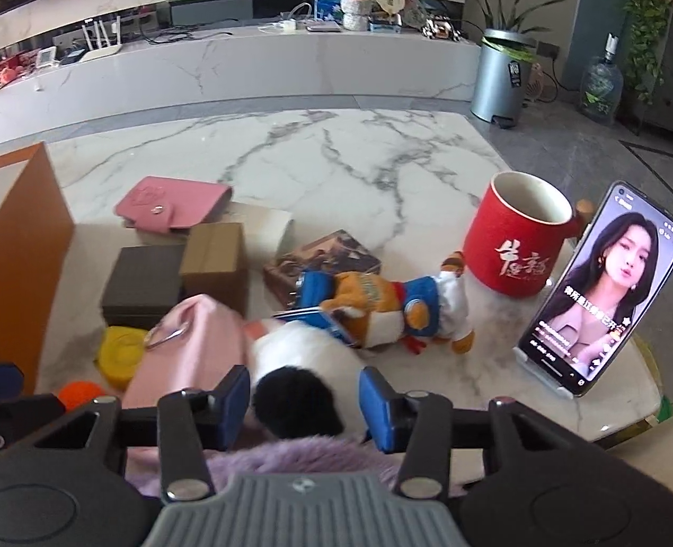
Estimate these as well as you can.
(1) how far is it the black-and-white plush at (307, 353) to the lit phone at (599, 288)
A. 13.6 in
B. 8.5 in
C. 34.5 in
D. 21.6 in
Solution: B
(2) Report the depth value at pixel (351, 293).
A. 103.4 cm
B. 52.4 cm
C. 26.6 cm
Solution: C
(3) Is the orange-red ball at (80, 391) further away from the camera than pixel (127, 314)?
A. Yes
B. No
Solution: B
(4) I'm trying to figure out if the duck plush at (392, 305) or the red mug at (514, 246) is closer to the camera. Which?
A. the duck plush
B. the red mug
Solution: A
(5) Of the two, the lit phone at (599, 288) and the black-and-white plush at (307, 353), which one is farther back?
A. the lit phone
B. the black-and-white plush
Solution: A
